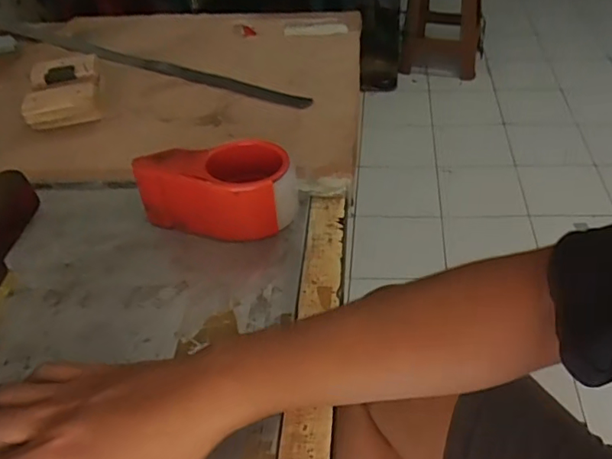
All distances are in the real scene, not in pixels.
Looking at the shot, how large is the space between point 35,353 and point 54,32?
2.167ft

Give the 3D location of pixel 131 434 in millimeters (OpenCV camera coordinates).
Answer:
(-94, 112, 300)

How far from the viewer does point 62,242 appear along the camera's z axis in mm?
537

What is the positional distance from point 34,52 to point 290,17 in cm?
38.7

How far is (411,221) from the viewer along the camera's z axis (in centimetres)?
195.8

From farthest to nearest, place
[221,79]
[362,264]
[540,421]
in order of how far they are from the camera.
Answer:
[362,264] → [221,79] → [540,421]

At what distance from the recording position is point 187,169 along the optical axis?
0.494 m

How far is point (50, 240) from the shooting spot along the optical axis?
54.0 cm

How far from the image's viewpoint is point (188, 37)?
86.7 centimetres

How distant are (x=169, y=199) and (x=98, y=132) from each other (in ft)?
0.823

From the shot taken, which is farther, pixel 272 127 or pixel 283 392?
pixel 272 127

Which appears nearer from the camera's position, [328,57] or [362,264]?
[328,57]

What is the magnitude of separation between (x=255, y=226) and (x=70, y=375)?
201mm

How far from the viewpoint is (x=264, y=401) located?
32.1cm

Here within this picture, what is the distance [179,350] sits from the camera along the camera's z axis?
1.388ft

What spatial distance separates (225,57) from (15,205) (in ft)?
1.502

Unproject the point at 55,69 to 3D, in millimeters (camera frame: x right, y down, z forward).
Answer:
(-309, -198, 727)

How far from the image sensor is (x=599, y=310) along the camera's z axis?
30.6cm

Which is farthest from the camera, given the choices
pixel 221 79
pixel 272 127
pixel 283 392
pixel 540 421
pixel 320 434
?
pixel 221 79

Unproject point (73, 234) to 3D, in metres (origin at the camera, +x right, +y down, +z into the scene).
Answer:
(-0.219, 0.006, 0.544)

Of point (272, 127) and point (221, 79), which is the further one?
point (221, 79)

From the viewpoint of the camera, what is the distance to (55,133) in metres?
0.689
